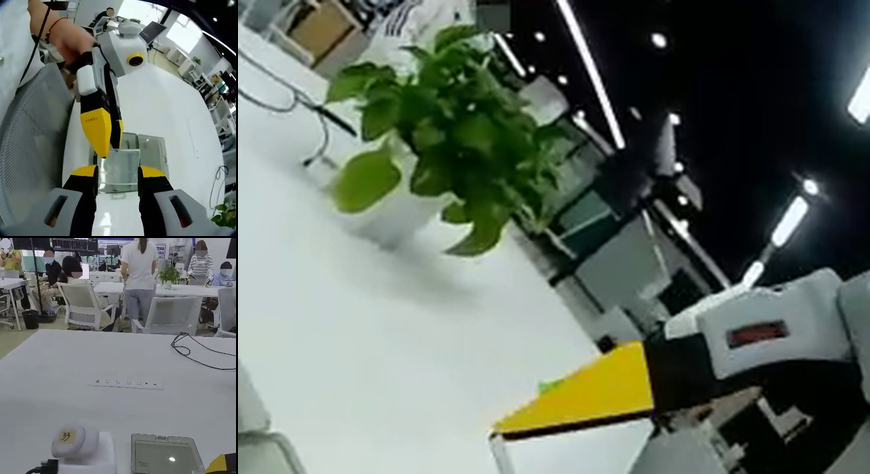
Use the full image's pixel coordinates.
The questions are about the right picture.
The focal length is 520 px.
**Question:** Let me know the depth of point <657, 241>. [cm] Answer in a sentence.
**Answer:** The camera sees point <657, 241> at a depth of 586.7 cm.

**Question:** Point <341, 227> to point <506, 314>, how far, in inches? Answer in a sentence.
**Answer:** The distance from point <341, 227> to point <506, 314> is 18.7 in.

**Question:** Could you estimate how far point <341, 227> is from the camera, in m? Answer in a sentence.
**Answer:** Seen from the camera, point <341, 227> lies at a depth of 0.621 m.

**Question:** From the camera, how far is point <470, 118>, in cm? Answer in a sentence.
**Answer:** From the lens, point <470, 118> is about 63.5 cm away.

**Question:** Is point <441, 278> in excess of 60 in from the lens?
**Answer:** no

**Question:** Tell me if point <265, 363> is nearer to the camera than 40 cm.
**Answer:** yes

